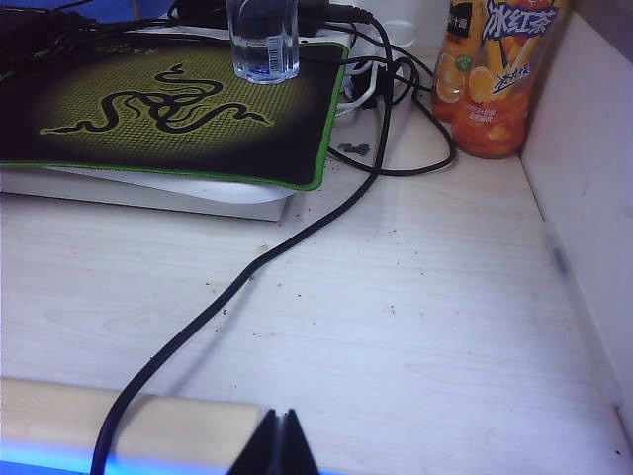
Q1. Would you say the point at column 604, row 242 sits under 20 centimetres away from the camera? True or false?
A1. false

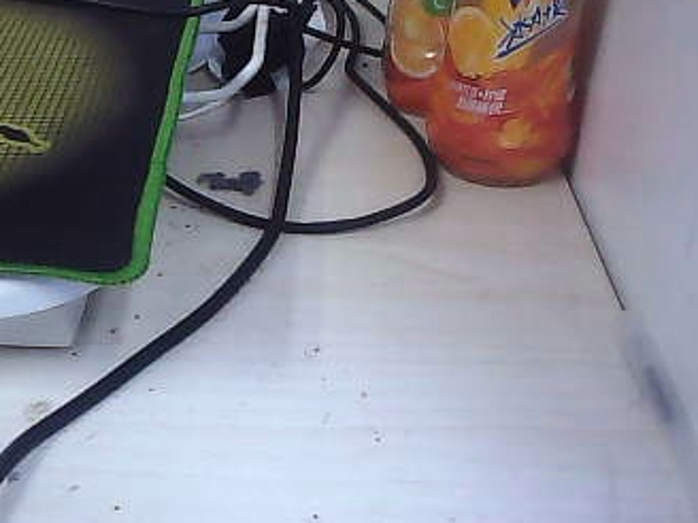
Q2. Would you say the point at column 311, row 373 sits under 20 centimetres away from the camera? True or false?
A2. false

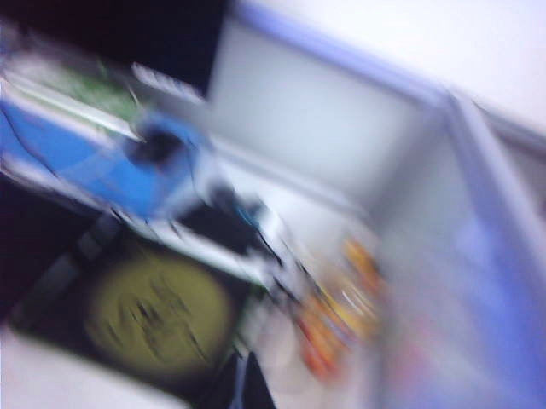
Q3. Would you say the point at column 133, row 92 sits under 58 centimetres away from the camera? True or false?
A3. false

